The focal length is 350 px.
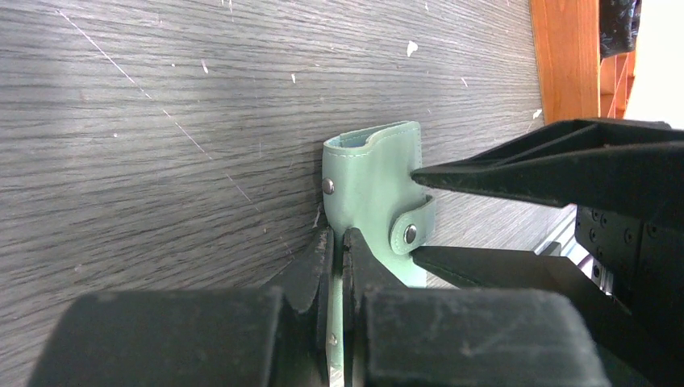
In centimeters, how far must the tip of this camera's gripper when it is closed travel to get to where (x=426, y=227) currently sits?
6.0

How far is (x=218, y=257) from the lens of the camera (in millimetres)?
118

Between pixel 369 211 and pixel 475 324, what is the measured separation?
0.392 feet

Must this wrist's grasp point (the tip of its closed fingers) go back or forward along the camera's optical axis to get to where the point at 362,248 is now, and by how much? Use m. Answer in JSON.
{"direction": "back", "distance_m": 0.032}

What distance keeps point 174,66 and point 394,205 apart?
0.352 feet

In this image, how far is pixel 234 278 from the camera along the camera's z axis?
12.3cm

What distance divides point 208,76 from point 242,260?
63 mm

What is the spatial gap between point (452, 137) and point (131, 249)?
0.626 feet

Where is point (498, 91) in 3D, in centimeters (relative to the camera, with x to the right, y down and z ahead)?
(12.3, -8.2, 27.2)

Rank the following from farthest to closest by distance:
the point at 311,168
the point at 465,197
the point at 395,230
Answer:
the point at 465,197 > the point at 395,230 > the point at 311,168

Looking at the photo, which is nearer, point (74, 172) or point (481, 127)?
point (74, 172)

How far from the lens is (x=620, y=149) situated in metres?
0.10

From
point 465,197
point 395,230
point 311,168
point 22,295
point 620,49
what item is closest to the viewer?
point 22,295

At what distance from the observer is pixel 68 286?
0.290ft

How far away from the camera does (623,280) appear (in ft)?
0.43

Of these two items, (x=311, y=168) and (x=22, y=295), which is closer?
(x=22, y=295)

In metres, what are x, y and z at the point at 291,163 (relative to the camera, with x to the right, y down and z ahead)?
(-0.019, -0.013, 0.135)

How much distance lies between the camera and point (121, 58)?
9.1 centimetres

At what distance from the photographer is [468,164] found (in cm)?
16.4

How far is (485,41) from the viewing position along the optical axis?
0.25 meters

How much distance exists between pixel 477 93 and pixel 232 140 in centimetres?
19.3

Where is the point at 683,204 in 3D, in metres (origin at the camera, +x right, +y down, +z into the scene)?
(0.083, 0.002, 0.084)

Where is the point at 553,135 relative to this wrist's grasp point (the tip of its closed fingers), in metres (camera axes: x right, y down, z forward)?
(0.101, -0.046, 0.011)

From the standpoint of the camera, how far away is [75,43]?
84 millimetres

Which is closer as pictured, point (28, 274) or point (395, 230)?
point (28, 274)

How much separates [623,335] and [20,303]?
0.17 meters

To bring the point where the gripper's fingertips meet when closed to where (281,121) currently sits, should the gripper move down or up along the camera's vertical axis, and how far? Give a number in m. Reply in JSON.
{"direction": "up", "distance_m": 0.045}
